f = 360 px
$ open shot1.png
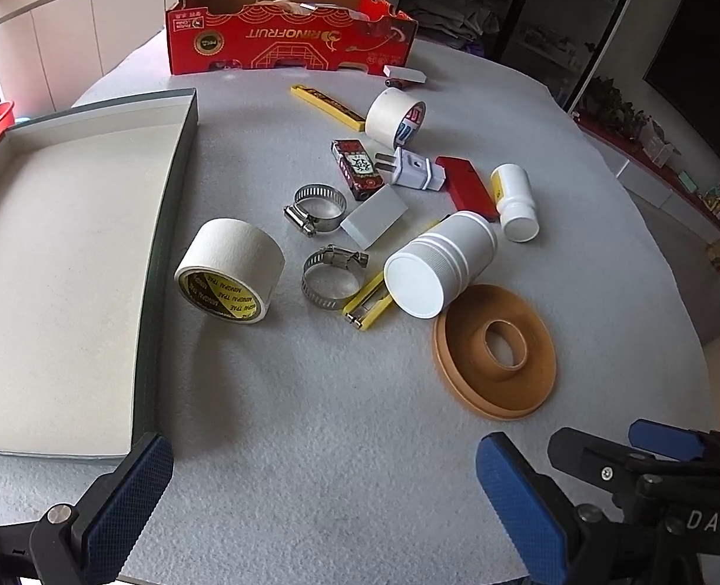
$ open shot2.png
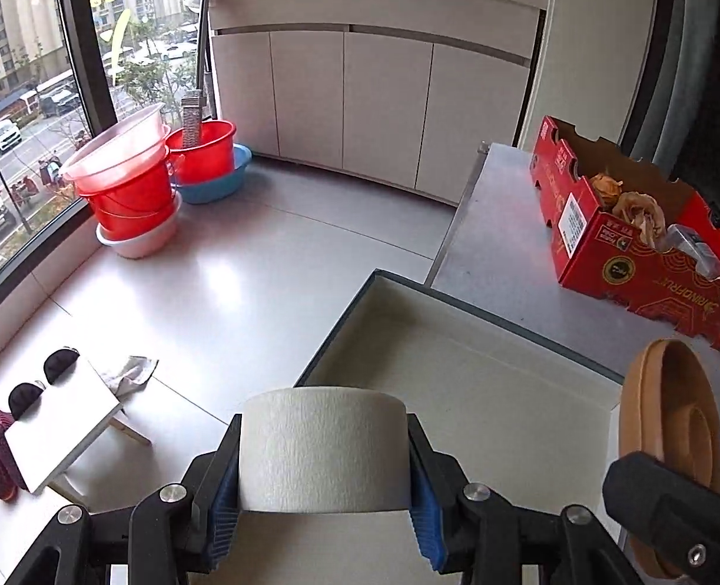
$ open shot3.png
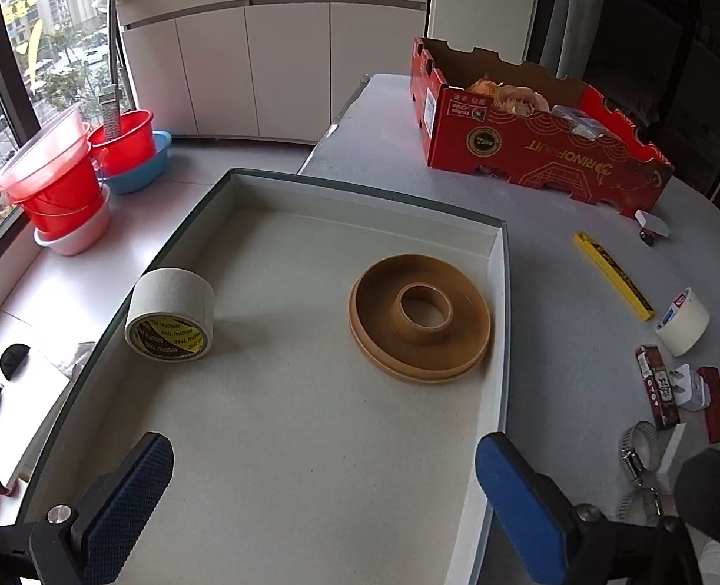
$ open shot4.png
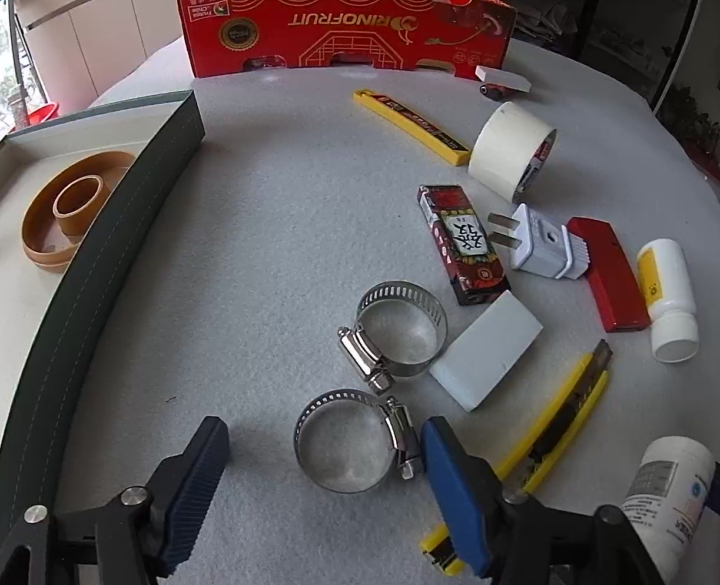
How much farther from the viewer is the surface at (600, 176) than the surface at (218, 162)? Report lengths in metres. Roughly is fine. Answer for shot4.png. Close to 0.04 m.
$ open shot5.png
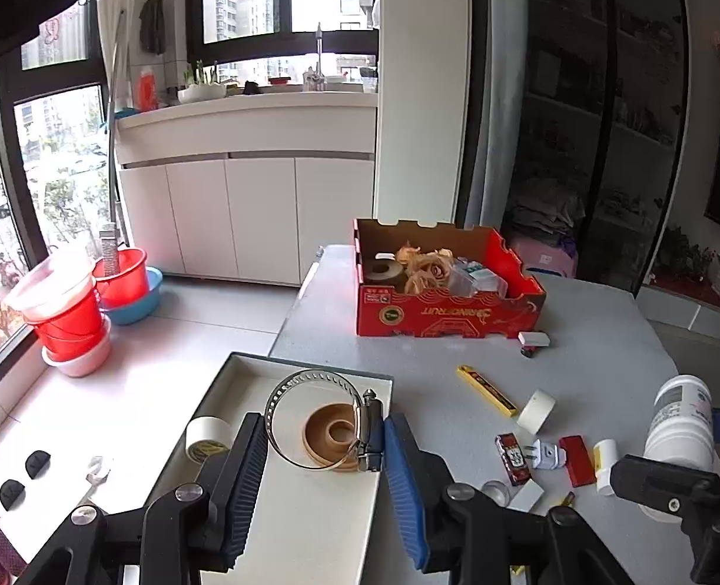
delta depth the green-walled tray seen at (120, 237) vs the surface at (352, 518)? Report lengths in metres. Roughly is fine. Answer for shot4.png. Around 0.03 m, I think.
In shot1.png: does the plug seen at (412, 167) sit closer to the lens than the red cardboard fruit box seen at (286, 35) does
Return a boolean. True
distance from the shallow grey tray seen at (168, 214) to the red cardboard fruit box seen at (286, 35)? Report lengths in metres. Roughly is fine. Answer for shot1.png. About 0.29 m apart.
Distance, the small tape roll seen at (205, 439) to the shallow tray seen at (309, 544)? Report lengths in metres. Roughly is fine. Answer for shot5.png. Somewhere around 0.14 m.
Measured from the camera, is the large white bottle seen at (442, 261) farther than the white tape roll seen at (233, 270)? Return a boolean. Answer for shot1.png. True
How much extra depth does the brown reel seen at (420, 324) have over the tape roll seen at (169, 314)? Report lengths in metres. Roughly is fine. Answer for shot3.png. Estimated 0.05 m.
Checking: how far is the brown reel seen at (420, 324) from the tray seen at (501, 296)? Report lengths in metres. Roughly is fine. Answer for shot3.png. 0.05 m or so.
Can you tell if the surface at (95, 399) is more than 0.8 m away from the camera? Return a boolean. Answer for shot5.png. True
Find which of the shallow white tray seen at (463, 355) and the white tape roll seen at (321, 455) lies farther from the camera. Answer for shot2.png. The shallow white tray is the farther one.
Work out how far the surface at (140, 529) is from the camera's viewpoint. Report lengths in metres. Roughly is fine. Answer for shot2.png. Roughly 0.05 m from the viewpoint.
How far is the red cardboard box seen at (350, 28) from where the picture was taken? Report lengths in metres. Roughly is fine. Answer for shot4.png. It's roughly 0.25 m from the lens.
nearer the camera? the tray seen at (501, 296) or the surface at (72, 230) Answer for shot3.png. The tray seen at (501, 296) is nearer.
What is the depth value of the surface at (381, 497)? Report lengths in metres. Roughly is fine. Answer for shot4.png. Roughly 0.11 m.
